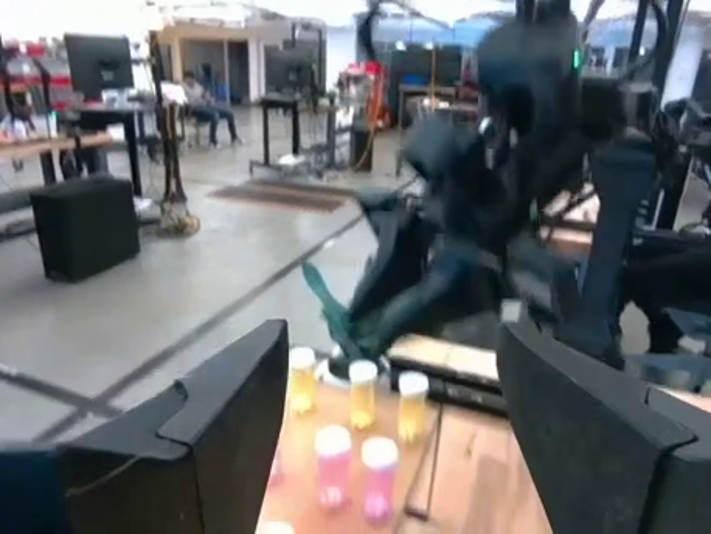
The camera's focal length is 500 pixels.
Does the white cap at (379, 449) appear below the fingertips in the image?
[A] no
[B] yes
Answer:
[B]
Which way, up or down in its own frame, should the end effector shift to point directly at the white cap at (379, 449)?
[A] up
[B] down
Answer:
[B]
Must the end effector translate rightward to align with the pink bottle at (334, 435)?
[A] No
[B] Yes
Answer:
[A]
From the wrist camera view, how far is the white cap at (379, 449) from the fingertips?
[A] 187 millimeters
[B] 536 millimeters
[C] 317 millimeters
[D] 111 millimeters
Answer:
[C]
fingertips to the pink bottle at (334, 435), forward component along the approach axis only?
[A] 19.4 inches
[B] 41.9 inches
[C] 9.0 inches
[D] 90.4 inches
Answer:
[C]
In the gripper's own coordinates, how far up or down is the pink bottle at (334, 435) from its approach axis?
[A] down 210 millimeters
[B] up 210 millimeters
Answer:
[A]
